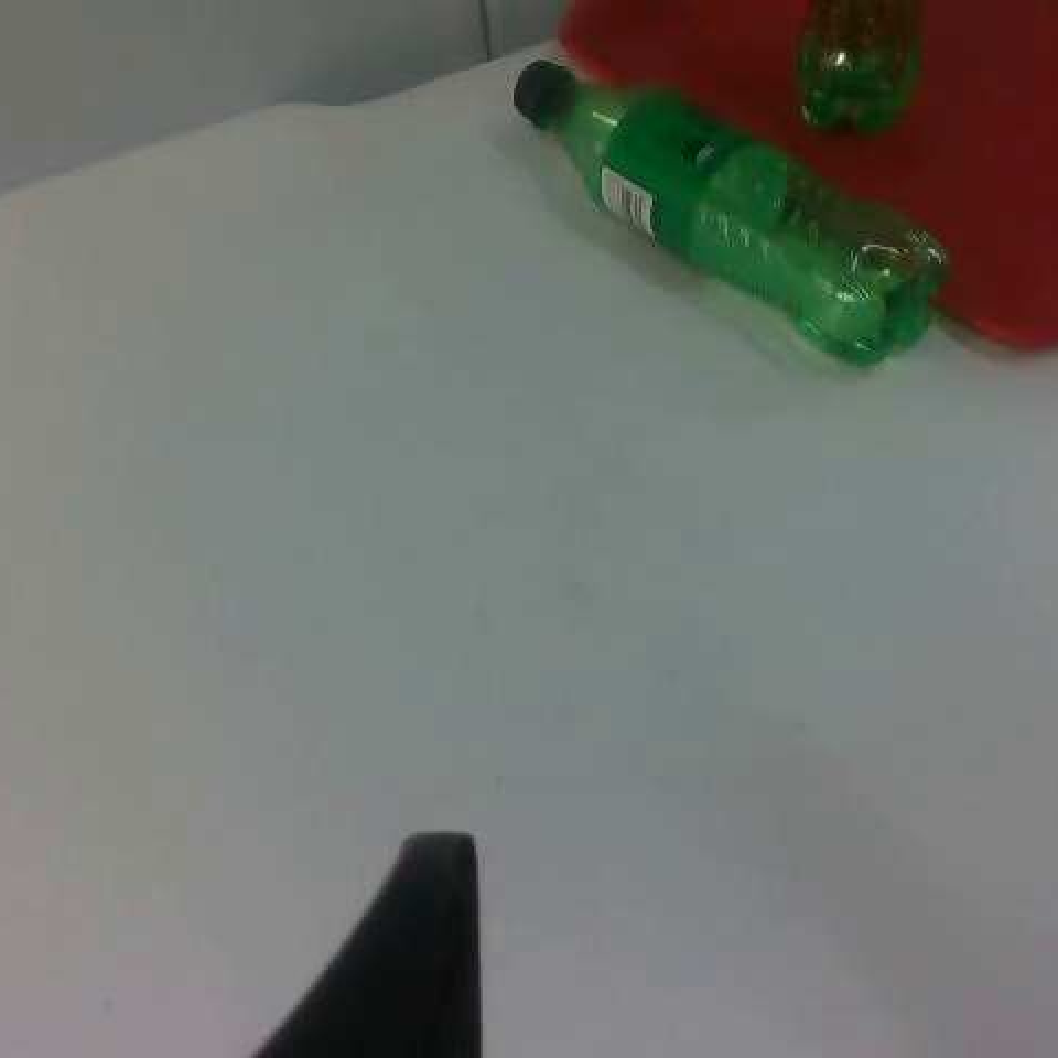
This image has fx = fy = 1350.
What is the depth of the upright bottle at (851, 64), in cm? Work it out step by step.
Physical size ≈ 5.6 cm
Edges: (799, 61), (918, 69)
Size in pixels = √((918 − 799)² + (69 − 61)²) = 119 px
Depth = focal length × physical size / size in pixels = 1350 × 5.6 / 119 = 63.5 cm
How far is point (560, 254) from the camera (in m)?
0.638
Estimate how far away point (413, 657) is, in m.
0.490
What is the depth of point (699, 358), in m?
0.583
